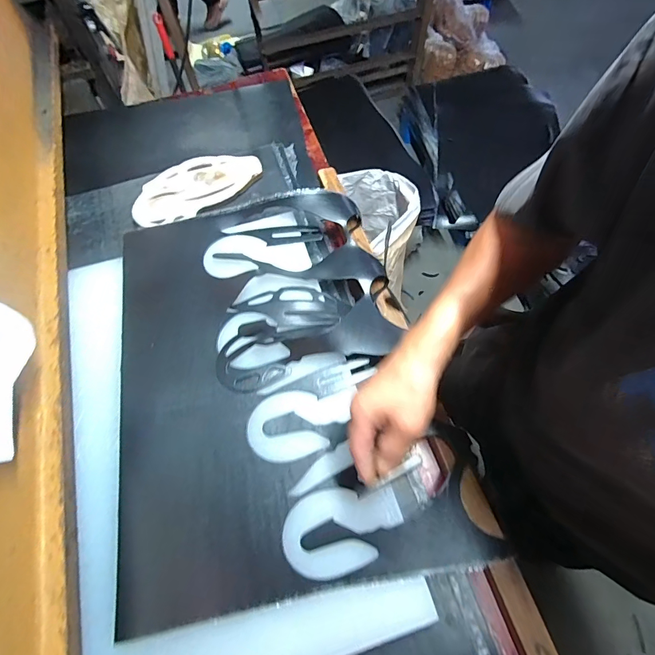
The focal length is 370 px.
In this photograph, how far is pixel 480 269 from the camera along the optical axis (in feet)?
1.161

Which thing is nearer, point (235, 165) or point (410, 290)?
point (235, 165)

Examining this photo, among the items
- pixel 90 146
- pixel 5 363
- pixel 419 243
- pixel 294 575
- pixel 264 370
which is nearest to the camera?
pixel 5 363

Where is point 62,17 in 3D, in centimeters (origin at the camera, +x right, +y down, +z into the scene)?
(-58.7, -68.6, 82.5)

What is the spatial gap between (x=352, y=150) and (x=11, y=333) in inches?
61.45

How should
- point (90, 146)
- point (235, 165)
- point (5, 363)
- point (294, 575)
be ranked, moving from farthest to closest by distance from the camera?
1. point (90, 146)
2. point (235, 165)
3. point (294, 575)
4. point (5, 363)

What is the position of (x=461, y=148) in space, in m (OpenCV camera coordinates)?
(0.592, -0.792, 1.652)

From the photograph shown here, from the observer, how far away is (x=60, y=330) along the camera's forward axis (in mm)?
499

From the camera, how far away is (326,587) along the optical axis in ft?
1.368

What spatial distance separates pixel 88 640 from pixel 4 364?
0.951 feet

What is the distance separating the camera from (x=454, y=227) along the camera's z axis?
1.522 m

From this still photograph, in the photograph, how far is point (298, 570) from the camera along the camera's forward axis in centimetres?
42.6

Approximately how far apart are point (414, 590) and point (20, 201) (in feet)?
2.445

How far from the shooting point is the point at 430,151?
170.3 centimetres

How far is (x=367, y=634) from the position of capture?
401mm

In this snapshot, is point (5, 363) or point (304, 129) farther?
point (304, 129)

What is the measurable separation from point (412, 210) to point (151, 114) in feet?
2.204

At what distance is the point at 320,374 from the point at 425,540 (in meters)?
0.236

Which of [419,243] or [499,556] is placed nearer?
[499,556]

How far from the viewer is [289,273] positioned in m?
0.583

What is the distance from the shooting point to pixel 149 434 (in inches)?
19.32

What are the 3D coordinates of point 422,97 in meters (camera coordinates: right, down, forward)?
(0.437, -1.058, 1.712)

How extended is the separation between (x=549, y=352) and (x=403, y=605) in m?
0.317
